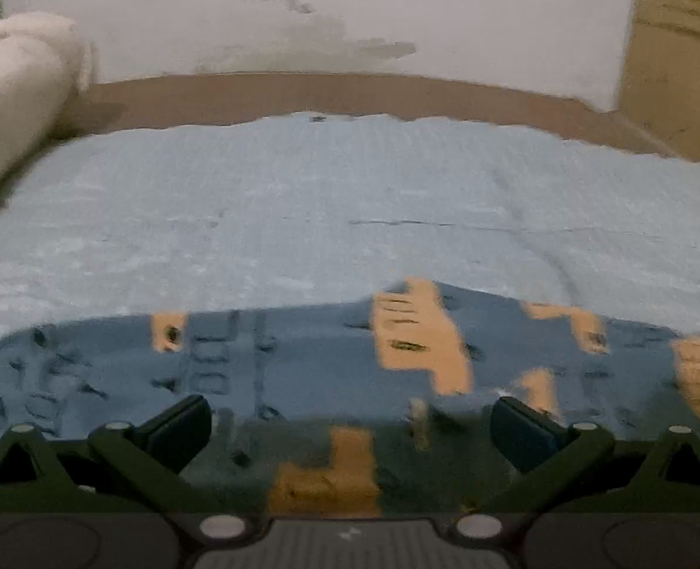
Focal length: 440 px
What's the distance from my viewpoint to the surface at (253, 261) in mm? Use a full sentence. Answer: The distance between the lens and the surface at (253, 261) is 300mm.
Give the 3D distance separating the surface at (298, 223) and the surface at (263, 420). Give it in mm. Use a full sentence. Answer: The straight-line distance between the surface at (298, 223) and the surface at (263, 420) is 200mm.
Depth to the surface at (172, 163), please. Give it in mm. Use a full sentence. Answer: Along the camera's viewing axis, the surface at (172, 163) is 450mm out.
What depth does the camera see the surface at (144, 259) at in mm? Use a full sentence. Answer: The camera is separated from the surface at (144, 259) by 300mm.
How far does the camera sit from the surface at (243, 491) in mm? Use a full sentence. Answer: In this image, the depth of the surface at (243, 491) is roughly 149mm.
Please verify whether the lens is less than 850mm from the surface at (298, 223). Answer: yes
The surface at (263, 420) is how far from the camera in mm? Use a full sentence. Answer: Judging by eye, the surface at (263, 420) is 177mm from the camera.
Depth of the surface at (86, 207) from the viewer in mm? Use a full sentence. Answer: The surface at (86, 207) lies at roughly 369mm from the camera.
